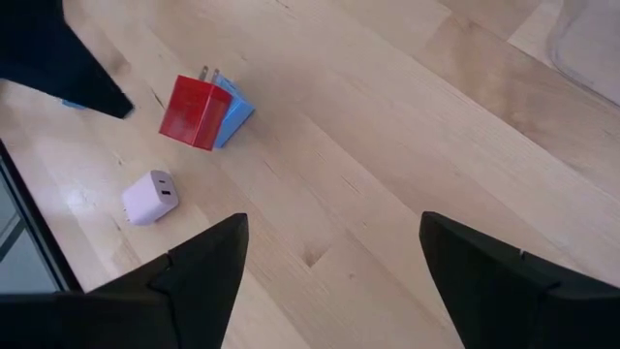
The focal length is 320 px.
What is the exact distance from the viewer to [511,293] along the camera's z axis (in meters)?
0.066

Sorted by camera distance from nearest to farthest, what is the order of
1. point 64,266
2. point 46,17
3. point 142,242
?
point 46,17
point 142,242
point 64,266

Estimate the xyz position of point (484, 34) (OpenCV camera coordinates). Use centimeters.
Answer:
(13.3, -10.5, 23.4)

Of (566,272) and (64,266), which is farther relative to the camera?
(64,266)

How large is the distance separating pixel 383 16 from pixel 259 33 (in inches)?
4.77

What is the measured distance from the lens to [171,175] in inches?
13.06

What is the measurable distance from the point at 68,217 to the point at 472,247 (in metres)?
0.460

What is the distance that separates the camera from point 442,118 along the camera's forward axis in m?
0.239

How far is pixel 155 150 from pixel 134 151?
0.107 feet

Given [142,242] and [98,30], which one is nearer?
[142,242]

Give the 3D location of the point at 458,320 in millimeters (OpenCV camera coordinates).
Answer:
(41, 40, 86)

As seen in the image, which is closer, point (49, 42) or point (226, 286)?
point (226, 286)

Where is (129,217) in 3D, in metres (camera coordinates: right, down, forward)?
(-0.179, 0.044, 0.313)

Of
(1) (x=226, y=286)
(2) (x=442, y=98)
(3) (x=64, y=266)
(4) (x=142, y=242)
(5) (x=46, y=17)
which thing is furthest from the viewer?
(3) (x=64, y=266)

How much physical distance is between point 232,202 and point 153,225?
10.3 cm

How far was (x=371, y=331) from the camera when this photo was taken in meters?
0.241

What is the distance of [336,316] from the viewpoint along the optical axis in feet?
0.827

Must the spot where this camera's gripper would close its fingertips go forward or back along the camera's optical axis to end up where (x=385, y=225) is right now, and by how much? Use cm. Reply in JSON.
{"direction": "forward", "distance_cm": 13.7}

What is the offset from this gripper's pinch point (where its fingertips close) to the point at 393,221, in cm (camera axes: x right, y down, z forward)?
(5.6, 1.9, 13.5)

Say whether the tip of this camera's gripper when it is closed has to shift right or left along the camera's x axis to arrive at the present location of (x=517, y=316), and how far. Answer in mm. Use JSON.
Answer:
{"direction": "right", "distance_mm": 33}

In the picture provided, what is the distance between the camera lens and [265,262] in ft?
0.919

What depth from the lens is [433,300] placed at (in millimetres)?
227

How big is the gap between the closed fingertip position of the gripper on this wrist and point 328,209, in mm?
156

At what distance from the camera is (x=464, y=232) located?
0.088 metres

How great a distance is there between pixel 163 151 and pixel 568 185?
357mm

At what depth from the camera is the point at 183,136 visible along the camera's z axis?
10.36 inches

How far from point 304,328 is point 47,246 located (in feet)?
1.154
